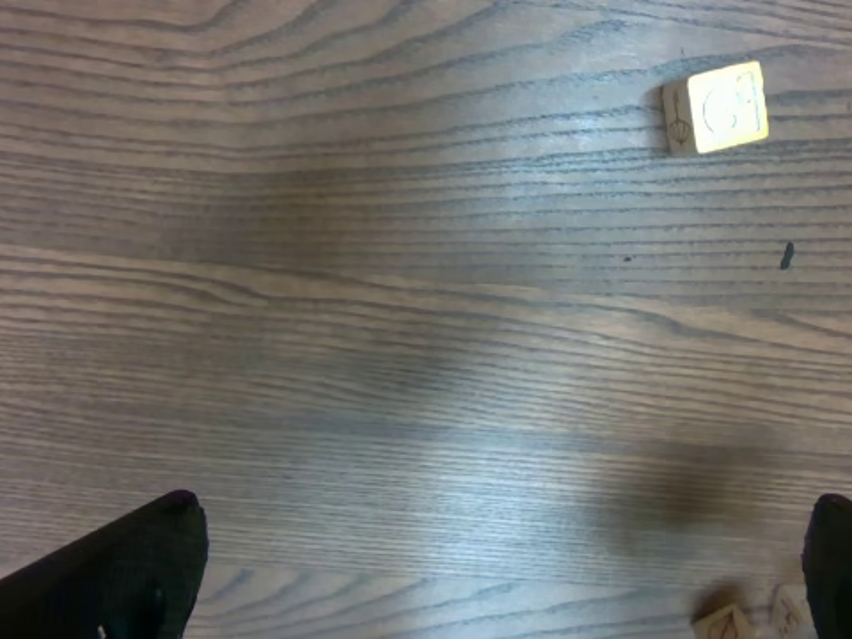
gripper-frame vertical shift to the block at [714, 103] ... up by 5cm
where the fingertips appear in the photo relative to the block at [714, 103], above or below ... below
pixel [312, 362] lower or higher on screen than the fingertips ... higher
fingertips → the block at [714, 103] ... 19cm
